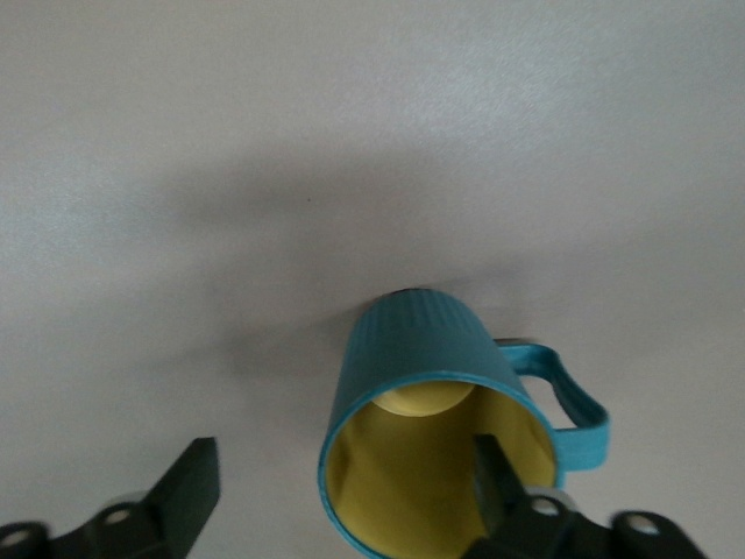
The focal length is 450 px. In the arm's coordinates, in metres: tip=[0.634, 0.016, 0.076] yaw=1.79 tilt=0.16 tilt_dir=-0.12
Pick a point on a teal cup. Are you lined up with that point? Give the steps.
Teal cup: at (399, 462)
Going straight down, the gripper lands at: (345, 445)
Offset right in the picture ~ 0.020 m
Offset up in the picture ~ -0.039 m
Picture right, in the arm's axes = (cos(yaw), sin(yaw)) = (cos(1.79), sin(1.79)) = (-0.217, 0.976)
Picture up, in the arm's axes = (-sin(yaw), cos(yaw)) = (-0.976, -0.217)
Move = offset right * picture right + offset up * picture up = 0.020 * (-0.217, 0.976) + (-0.039) * (-0.976, -0.217) = (0.034, 0.028) m
Target = tip + move = (0.634, 0.016) + (0.034, 0.028) = (0.668, 0.044) m
Length of the move = sqrt(0.034**2 + 0.028**2) = 0.044 m
Lined up (within 0.02 m)? 0.044 >= 0.02, so no
